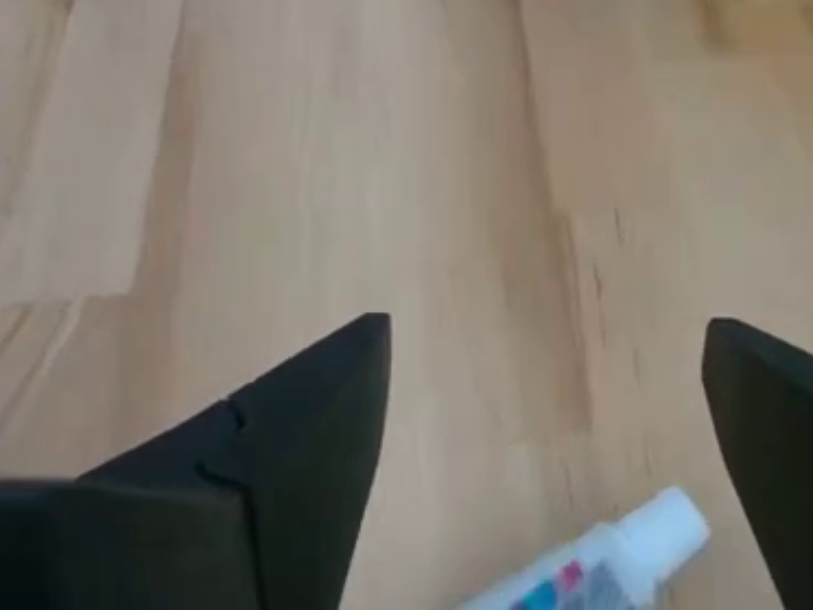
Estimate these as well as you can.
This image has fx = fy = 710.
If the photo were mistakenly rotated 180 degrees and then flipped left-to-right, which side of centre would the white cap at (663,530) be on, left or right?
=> right
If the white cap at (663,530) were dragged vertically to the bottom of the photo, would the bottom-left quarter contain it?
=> no
